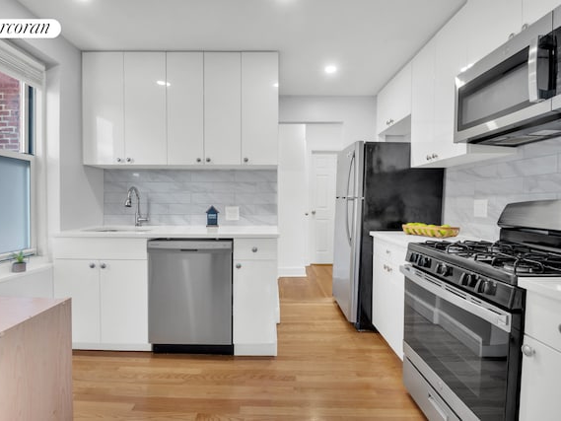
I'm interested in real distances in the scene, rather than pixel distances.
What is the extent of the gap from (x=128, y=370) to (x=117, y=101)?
214cm

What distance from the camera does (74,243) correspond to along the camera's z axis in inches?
94.3

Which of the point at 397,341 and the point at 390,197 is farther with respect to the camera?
the point at 390,197

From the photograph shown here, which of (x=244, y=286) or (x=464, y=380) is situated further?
(x=244, y=286)

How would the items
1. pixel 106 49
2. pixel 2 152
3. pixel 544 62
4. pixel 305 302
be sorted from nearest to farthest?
1. pixel 544 62
2. pixel 2 152
3. pixel 106 49
4. pixel 305 302

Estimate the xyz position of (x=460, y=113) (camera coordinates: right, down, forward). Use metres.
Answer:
(1.04, -0.56, 1.91)

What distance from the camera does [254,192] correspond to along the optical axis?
3.08m

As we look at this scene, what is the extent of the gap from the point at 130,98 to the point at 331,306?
287 cm

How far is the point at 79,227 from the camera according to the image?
2698mm

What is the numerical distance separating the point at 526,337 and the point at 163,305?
2.15 meters

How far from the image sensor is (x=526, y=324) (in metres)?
1.12

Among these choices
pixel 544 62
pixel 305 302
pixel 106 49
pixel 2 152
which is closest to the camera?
pixel 544 62

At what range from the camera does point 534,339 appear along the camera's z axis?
3.57 feet

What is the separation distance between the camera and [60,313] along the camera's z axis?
46.4 inches

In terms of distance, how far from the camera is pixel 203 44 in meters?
2.63

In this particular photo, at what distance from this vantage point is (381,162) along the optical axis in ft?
9.17

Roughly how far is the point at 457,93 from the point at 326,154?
3.73 metres

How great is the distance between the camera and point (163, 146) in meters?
2.74

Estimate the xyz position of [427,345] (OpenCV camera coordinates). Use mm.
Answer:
(761, 702, 1705)

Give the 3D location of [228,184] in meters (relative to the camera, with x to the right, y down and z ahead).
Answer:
(-0.50, -0.25, 3.07)

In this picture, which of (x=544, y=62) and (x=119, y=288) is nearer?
(x=544, y=62)

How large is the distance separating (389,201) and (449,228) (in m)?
0.55

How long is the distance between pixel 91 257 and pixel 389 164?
2527 mm
